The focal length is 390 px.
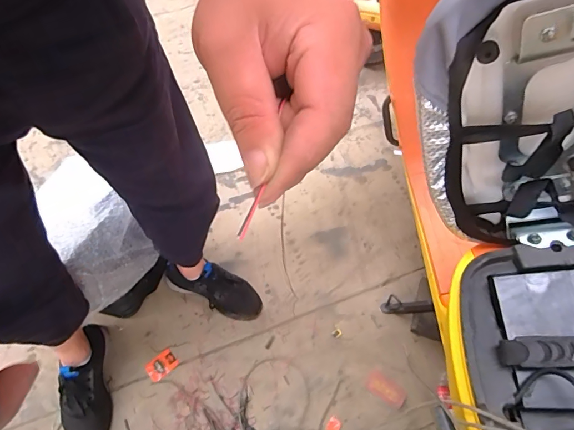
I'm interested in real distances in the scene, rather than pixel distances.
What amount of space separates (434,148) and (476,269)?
18.4 centimetres

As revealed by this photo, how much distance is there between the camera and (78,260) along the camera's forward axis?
82.2 cm

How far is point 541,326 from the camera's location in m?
0.46

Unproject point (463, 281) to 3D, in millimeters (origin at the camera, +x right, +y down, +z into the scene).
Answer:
(228, 86, 524)

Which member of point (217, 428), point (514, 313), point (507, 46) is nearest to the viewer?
point (507, 46)

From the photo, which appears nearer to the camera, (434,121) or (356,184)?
(434,121)

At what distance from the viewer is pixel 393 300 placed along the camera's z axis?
1.07 metres

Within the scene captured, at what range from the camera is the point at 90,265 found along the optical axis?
2.738 ft

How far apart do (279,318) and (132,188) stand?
567 mm

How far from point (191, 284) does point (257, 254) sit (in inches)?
8.46

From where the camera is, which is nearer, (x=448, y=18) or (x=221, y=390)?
(x=448, y=18)

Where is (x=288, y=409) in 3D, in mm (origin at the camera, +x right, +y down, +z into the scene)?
(2, 457, 931)

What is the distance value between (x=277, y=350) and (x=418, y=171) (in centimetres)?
57.2

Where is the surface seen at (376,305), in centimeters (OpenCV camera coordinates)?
(24.0, 24.5, 108.1)

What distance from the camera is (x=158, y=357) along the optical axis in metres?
0.99

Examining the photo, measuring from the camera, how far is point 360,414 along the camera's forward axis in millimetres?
920

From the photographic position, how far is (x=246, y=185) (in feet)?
4.21

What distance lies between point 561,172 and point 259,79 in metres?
0.50

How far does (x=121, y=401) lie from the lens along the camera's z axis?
3.028ft

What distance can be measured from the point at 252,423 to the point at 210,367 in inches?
6.42

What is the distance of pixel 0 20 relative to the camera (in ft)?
1.07

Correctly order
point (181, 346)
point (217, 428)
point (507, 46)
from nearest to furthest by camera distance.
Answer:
1. point (507, 46)
2. point (217, 428)
3. point (181, 346)

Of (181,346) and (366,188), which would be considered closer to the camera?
(181,346)
